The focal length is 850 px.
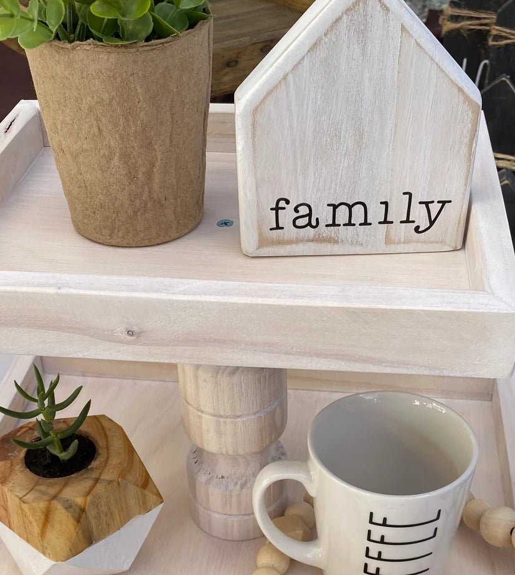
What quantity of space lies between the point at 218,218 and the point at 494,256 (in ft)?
0.62

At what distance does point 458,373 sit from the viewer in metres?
0.46

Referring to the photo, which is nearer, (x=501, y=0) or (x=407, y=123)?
(x=407, y=123)

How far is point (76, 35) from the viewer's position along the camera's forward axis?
18.6 inches

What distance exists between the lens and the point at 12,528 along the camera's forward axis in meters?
0.53

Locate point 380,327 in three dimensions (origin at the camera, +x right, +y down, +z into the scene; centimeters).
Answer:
(6, 2, 45)

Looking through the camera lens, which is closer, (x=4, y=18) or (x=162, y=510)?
(x=4, y=18)

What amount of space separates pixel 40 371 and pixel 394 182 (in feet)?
1.36

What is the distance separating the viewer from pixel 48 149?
2.21 ft

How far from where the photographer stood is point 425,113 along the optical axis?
483mm

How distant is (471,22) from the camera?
0.96m

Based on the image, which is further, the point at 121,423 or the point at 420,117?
the point at 121,423

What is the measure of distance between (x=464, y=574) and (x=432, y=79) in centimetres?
34

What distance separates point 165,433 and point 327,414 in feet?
0.70

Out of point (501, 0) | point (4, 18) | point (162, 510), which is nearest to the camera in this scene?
point (4, 18)

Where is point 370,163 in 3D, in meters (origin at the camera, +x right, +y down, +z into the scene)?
(0.07, -0.07, 0.50)

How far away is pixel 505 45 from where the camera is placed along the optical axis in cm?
92

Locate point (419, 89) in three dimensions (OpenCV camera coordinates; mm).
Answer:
(90, -109, 475)

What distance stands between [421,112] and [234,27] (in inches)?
34.3

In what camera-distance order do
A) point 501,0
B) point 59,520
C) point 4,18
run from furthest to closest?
1. point 501,0
2. point 59,520
3. point 4,18

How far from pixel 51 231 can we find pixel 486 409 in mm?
408

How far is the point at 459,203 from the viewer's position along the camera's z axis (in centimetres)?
51

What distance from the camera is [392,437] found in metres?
0.57
